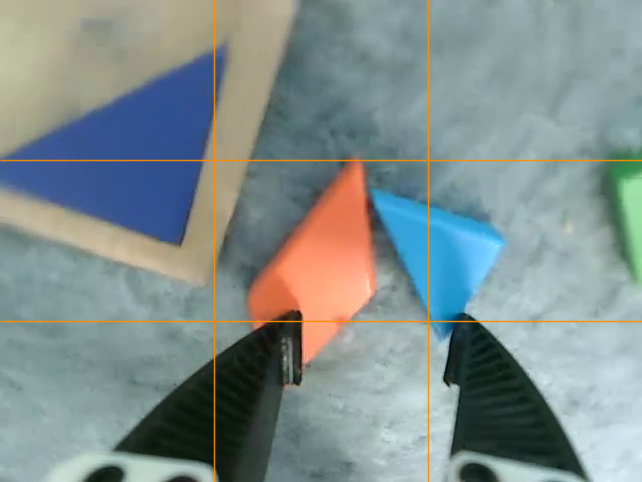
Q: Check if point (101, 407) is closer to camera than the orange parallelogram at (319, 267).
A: No
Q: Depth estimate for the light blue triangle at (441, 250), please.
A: The light blue triangle at (441, 250) appears at a camera distance of 4.3 inches.
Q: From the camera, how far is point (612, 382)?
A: Point (612, 382) has a depth from the camera of 5.6 inches.
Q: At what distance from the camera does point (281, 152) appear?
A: From the look of it, point (281, 152) is 4.2 inches from the camera.
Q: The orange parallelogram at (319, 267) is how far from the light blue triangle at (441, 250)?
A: The light blue triangle at (441, 250) and the orange parallelogram at (319, 267) sit about 1.2 inches from each other.
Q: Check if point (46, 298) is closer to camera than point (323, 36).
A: No
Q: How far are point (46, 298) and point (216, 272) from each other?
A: Point (46, 298) and point (216, 272) are 2.0 inches apart.
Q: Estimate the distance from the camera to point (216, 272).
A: Measured from the camera, point (216, 272) is 4.9 inches away.
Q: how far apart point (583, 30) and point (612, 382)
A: distance from point (583, 30) to point (612, 382) is roughly 4.2 inches
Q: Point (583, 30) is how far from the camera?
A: The depth of point (583, 30) is 3.7 inches.
